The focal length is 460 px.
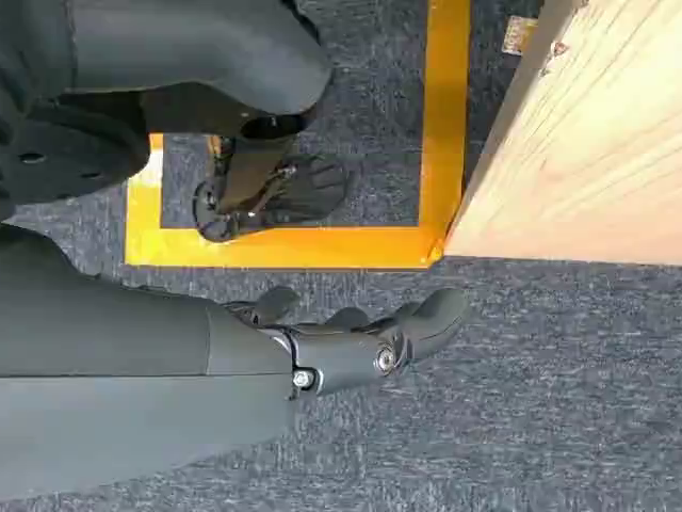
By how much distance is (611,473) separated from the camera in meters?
0.597

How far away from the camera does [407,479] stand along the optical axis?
24.98 inches

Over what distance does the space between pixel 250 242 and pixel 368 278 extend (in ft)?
0.605

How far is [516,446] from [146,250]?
0.611 meters

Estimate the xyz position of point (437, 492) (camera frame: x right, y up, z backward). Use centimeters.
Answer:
(13.2, -32.4, -62.7)

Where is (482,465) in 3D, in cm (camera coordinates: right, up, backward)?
(19.2, -28.5, -62.0)

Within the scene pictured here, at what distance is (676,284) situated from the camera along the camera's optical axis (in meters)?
0.592

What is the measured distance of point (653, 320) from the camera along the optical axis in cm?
59.5

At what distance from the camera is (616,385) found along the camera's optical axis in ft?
1.969

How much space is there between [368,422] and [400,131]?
41.6 cm

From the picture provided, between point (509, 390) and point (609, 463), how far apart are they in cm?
15.5

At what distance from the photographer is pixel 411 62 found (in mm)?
661

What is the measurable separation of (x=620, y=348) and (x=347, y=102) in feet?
1.646

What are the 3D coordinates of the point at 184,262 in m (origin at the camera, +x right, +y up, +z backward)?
(-0.240, -0.011, -0.711)

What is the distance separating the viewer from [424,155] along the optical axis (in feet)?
2.148

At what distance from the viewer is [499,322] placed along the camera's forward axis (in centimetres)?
62.7

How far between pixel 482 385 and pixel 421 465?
0.139 meters

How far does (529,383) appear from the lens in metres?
0.617
